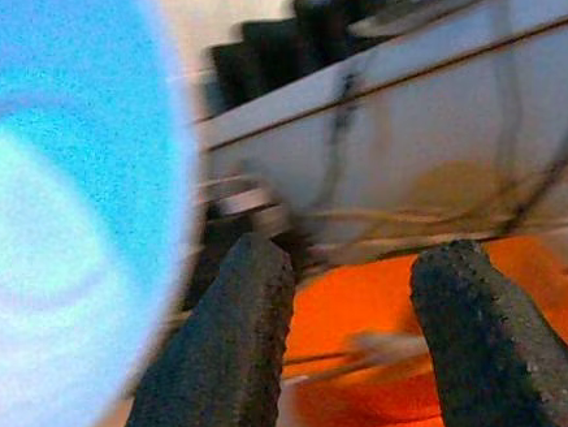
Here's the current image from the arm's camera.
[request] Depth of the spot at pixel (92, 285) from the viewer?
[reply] Approximately 16.9 centimetres.
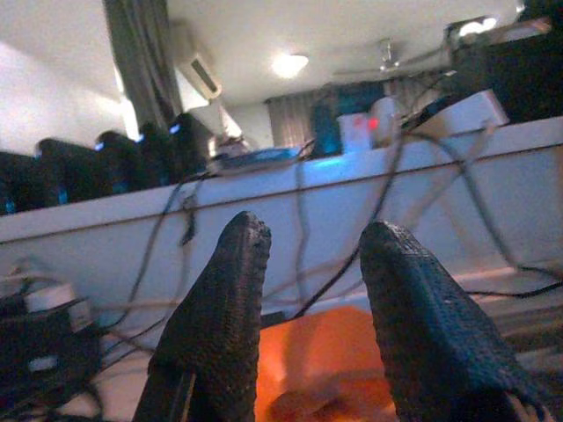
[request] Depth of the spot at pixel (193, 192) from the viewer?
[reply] Approximately 48.1 centimetres.
